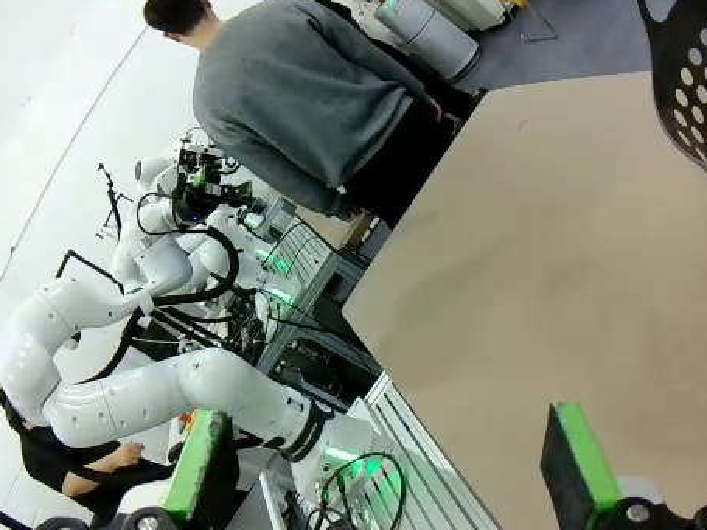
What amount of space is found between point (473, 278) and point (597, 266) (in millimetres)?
248

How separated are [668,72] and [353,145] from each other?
1198 millimetres

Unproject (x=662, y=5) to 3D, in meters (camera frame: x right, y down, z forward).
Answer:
(1.539, -1.307, 2.296)

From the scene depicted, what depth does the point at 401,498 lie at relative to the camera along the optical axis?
0.91m

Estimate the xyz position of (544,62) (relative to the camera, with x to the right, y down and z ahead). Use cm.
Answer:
(116.2, -123.9, 314.1)

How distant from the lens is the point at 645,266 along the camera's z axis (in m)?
0.54

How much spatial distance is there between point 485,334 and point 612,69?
2302 mm

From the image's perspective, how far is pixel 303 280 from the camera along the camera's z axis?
2177mm

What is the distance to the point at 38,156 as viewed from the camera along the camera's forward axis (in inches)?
141.07

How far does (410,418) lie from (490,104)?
666mm

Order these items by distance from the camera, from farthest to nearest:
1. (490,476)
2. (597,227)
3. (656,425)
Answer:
(597,227)
(490,476)
(656,425)

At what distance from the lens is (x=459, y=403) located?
0.69 m

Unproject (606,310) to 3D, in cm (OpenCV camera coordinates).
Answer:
(27.1, 4.8, 55.7)

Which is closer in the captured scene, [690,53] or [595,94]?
[690,53]

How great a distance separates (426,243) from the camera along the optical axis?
1041 mm

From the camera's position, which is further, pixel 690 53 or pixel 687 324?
pixel 687 324

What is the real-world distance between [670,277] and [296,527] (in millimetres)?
932

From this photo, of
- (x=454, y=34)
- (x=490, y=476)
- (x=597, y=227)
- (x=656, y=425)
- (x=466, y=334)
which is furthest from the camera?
(x=454, y=34)

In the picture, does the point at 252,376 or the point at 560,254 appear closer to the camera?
the point at 560,254

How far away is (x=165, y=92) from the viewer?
370.9 centimetres

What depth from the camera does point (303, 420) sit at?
1.02m

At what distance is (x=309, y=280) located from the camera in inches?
81.56

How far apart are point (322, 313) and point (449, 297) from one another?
54.71 inches
